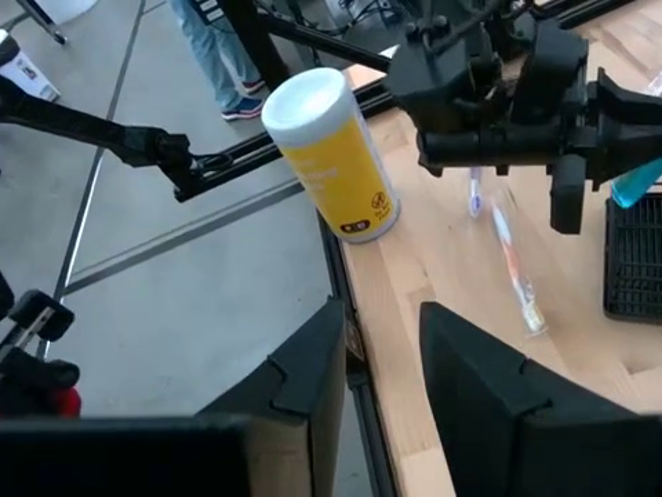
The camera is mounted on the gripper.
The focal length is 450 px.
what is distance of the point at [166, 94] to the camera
roughly 3.27 meters
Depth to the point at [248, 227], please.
roughly 2.07 meters
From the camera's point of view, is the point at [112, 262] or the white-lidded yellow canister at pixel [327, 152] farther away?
the point at [112, 262]
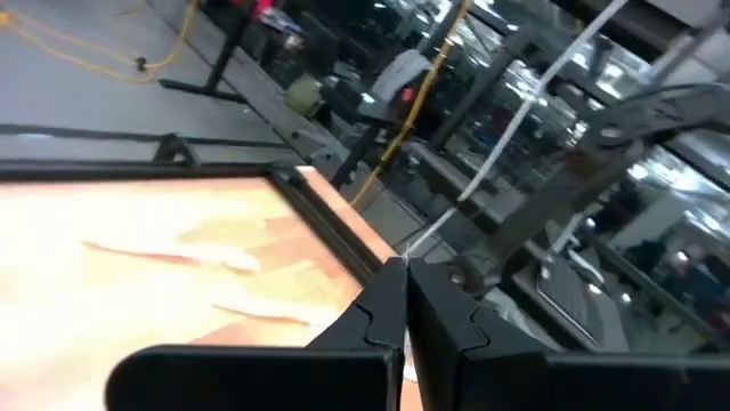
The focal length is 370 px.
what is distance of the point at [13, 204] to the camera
roughly 0.36 meters
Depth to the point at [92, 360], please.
roughly 0.30 meters
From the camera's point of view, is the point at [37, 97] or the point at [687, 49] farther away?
the point at [687, 49]
